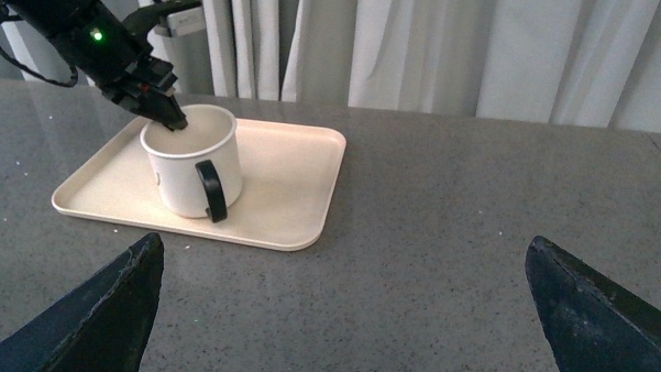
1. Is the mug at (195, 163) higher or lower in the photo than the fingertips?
higher
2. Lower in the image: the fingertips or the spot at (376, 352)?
the spot at (376, 352)
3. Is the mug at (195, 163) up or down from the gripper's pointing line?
down
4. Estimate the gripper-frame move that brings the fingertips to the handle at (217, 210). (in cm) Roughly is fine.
left: 10, down: 20, forward: 26
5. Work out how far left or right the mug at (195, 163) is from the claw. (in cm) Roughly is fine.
left: 12
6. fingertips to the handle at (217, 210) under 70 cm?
yep
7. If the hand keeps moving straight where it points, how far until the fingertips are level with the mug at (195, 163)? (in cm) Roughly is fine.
28
